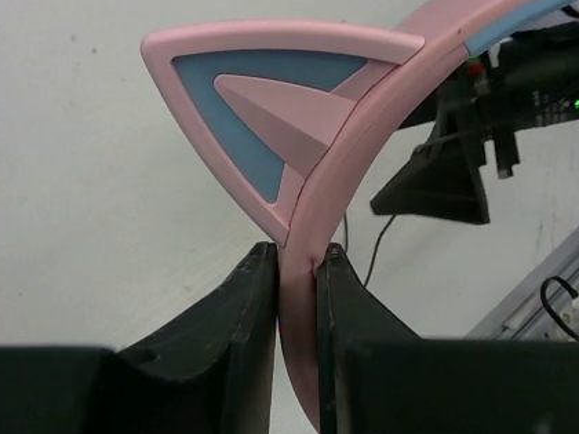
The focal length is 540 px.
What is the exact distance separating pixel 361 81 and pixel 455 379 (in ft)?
0.256

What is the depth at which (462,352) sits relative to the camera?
0.034 meters

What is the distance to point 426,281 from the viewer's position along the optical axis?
58.7 centimetres

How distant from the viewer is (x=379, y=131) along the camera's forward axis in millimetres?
108

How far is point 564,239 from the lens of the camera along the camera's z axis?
655 millimetres

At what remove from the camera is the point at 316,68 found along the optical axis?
10.1 cm

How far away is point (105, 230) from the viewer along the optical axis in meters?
0.528

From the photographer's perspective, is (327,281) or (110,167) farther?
(110,167)

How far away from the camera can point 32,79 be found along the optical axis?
1.857 ft

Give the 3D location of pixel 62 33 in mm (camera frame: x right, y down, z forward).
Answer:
(-249, -202, 593)

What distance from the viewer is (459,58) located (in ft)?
0.328

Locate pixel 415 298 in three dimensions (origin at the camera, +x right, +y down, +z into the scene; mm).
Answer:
(136, 87, 577)

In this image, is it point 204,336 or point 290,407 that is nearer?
point 204,336

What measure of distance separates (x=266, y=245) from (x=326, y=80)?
5.0 cm

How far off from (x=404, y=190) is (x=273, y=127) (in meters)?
0.244
